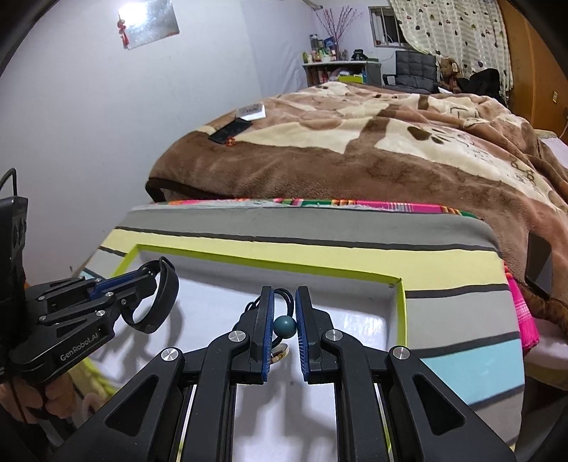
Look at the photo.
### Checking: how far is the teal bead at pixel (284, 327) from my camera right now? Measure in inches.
Close to 4 inches.

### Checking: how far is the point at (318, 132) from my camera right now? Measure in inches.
Close to 23 inches.

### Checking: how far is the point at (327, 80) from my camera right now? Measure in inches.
Close to 74 inches.

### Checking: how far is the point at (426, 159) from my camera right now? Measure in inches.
Close to 16 inches.

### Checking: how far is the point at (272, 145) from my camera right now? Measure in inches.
Close to 23 inches.

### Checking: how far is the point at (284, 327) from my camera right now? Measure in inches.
Close to 4 inches.

